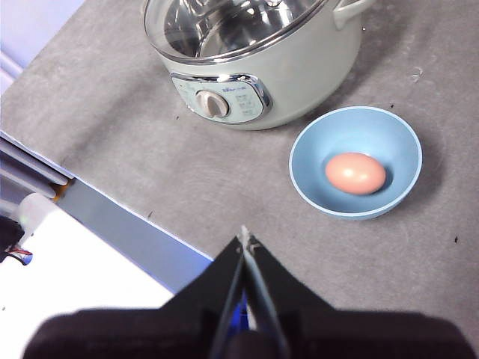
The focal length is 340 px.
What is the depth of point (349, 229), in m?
0.347
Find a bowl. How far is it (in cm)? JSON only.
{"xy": [371, 131], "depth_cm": 35.4}
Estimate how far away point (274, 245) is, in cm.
36.6
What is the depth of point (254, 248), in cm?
11.4
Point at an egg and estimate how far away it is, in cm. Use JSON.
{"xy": [355, 173], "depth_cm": 33.2}
